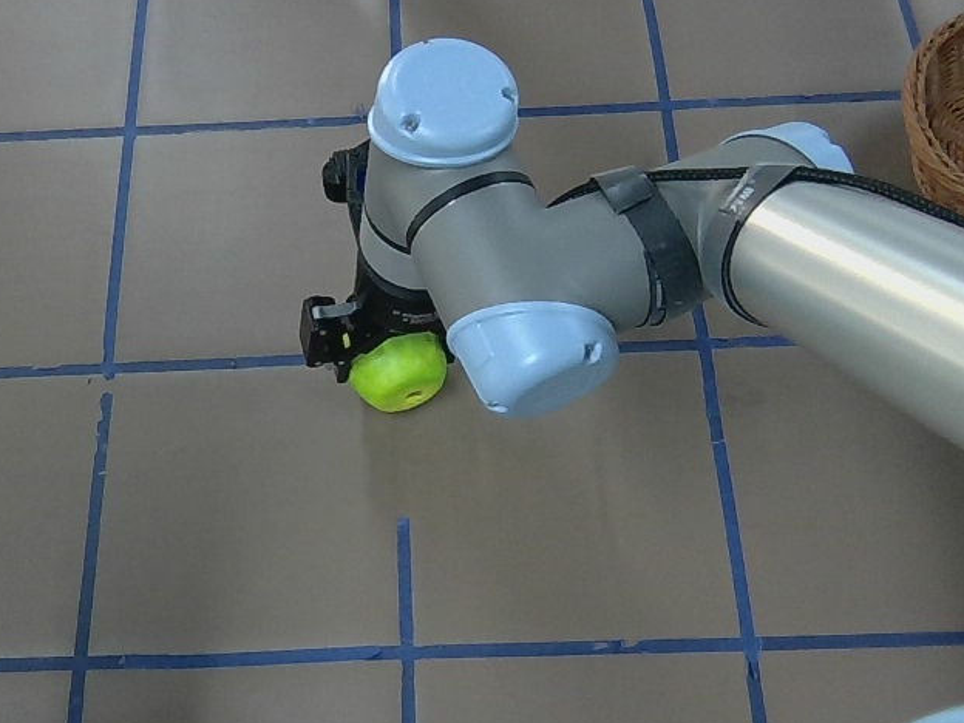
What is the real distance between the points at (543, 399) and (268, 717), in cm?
36.1
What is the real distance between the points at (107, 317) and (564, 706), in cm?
48.3
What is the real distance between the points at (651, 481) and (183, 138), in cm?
51.5
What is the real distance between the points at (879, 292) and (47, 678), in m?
0.633
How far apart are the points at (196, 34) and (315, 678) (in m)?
0.618
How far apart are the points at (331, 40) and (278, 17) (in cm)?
5.7
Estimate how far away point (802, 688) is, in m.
0.765
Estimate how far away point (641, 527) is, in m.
0.816
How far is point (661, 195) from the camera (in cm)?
54.1
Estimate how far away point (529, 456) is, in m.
0.843
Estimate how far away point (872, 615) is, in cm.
77.7
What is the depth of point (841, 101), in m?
0.963
